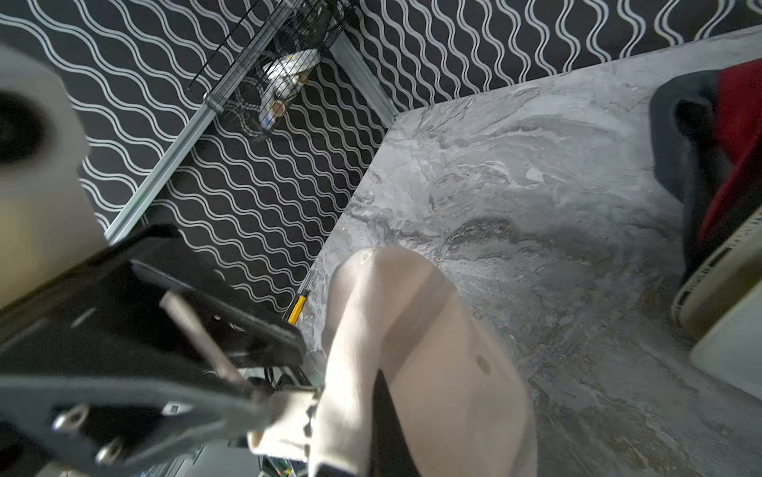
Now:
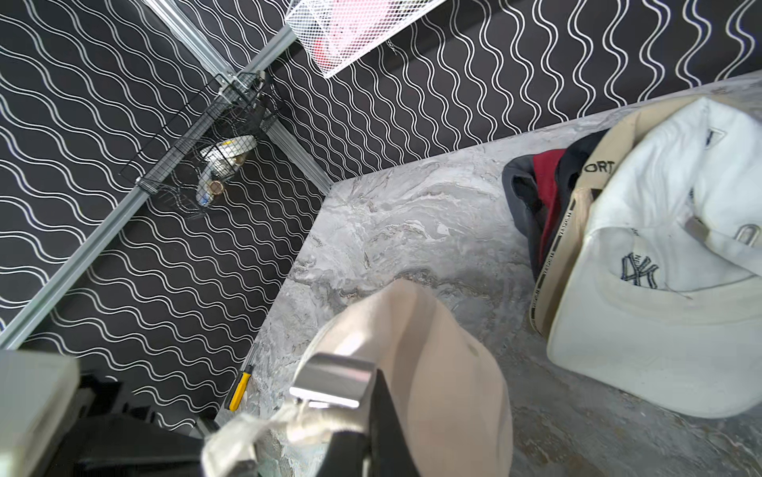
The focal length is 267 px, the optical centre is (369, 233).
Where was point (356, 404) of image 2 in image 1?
moved
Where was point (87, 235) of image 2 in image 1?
[165, 150]
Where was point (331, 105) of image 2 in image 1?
[407, 10]
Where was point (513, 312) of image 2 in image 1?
[625, 287]
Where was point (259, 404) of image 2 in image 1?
[313, 326]
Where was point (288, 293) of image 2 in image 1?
[344, 228]
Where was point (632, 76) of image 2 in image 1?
out of view
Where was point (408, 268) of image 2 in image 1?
[481, 217]
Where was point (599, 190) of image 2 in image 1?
out of view
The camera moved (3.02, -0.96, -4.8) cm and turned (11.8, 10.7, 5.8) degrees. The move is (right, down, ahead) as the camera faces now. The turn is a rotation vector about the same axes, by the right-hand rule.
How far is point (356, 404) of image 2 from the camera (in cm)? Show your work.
Match in image 1: it moved, so can't triangulate
Estimated depth ≈ 7.5 cm
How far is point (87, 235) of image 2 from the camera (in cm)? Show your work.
Match in image 1: (165, 150)
Lens distortion: small
Without the rotation = (165, 150) rotated by (-11.8, -10.7, -5.8) degrees = (76, 224)
Shift in x = 76 − 87 = -11 px
Pixels from centre = 76 − 369 = -293 px
Depth = (focal length × move right − pixels from centre × move ahead) ÷ shift = (267 × 3.02 − (-293) × (-4.8)) ÷ (-11) = (806.34 − 1406.4) ÷ (-11) = -600.06 ÷ (-11) = 54.6 cm
